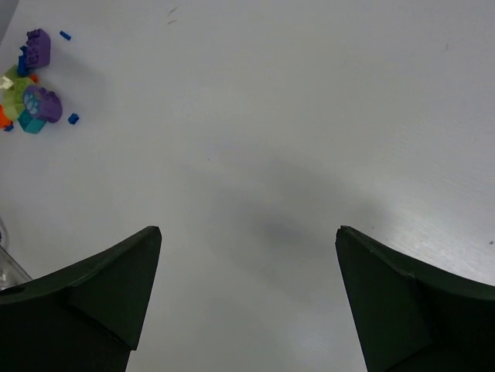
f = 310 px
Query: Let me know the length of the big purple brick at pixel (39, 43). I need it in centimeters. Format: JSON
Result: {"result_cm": 6.7}
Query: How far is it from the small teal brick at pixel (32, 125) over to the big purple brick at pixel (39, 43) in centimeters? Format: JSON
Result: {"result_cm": 14.3}
